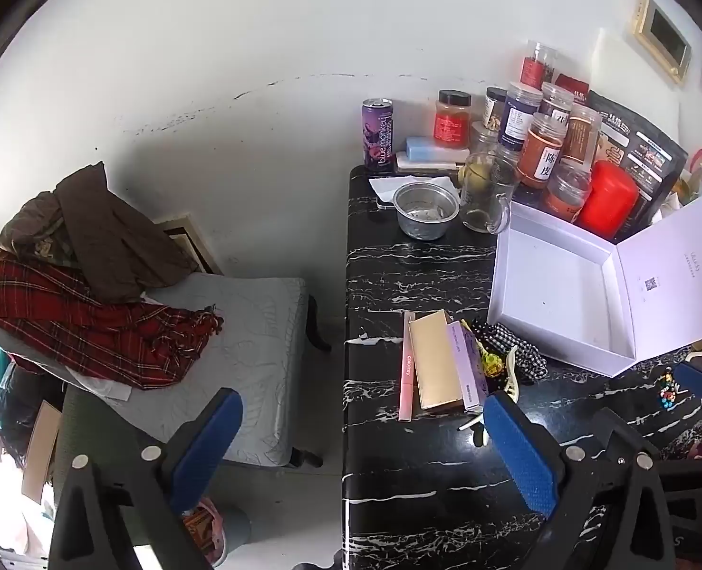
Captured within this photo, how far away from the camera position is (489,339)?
29.9 cm

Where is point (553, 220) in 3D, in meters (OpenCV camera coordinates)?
(0.328, -0.111, 0.383)

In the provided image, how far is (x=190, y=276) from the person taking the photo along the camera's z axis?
0.742 m

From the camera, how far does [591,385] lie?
275mm

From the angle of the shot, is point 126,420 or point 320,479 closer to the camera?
point 126,420

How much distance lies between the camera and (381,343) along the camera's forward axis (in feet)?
1.123

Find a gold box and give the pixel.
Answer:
[435,360]

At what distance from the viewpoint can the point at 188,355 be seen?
631 mm

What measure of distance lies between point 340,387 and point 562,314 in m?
0.853

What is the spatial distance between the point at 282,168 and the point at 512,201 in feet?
1.525

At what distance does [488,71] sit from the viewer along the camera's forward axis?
1.277ft

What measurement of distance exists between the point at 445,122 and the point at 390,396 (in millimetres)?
454

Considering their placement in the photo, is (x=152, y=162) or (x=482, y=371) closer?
(x=482, y=371)

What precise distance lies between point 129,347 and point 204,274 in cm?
31.4

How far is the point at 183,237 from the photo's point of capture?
28.24 inches

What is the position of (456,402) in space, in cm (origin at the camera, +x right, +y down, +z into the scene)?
(10.1, 11.2, 25.1)

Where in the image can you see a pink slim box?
(407, 365)

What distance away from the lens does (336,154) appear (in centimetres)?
56.8

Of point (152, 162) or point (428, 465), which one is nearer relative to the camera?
point (428, 465)
